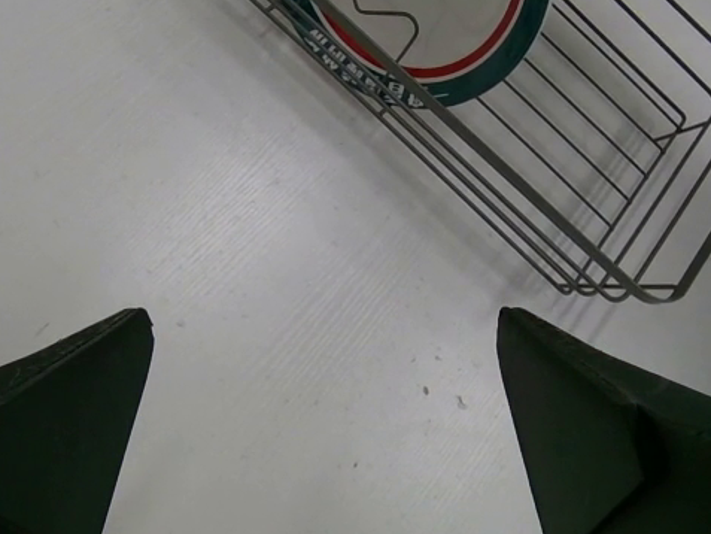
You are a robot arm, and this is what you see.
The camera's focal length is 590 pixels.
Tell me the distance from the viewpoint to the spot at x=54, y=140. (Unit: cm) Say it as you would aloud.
Thirty-seven centimetres.
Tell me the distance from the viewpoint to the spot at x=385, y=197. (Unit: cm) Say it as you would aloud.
Forty-three centimetres.
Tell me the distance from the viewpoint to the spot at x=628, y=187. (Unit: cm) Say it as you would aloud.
Forty-nine centimetres.
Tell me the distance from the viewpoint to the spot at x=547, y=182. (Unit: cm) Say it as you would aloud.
Forty-seven centimetres.
